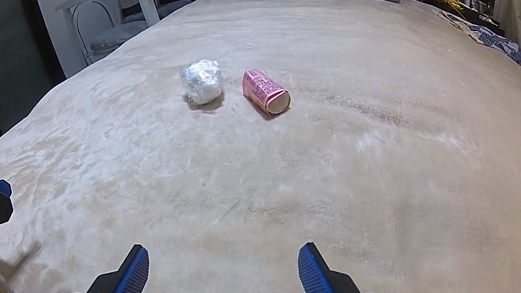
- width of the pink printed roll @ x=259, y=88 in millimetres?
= 33
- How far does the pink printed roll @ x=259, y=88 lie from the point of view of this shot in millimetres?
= 282
